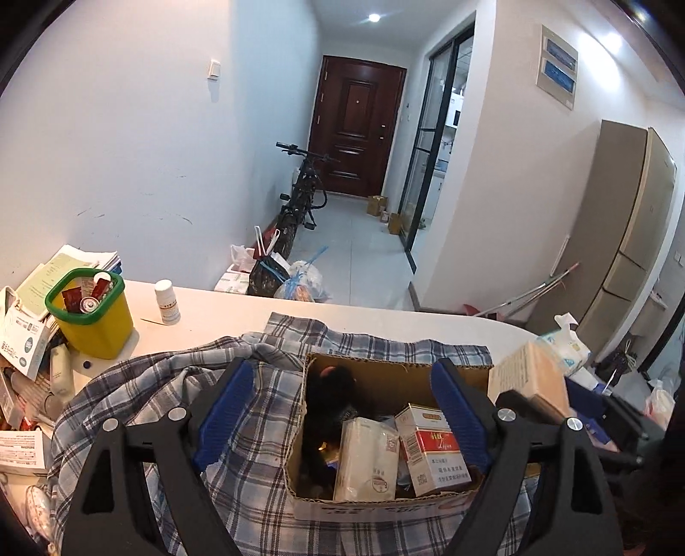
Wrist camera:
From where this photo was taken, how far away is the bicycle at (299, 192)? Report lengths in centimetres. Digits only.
199.3
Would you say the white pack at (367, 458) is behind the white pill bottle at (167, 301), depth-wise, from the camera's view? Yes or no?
no
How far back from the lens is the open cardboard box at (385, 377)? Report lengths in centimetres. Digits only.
23.5
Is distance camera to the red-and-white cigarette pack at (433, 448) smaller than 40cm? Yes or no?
yes
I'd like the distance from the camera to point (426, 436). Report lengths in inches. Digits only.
7.5
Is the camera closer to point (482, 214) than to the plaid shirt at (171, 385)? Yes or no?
no
